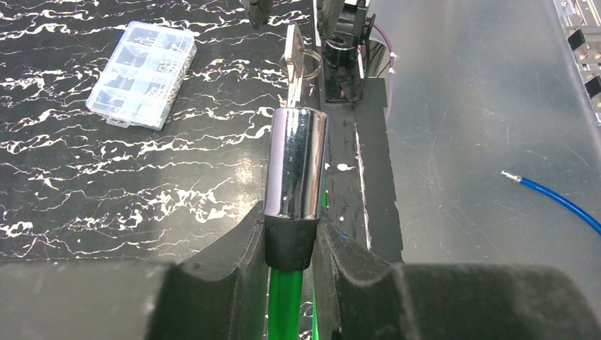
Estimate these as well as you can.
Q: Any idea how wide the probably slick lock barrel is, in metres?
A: 0.020 meters
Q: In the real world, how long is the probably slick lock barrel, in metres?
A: 0.057 meters
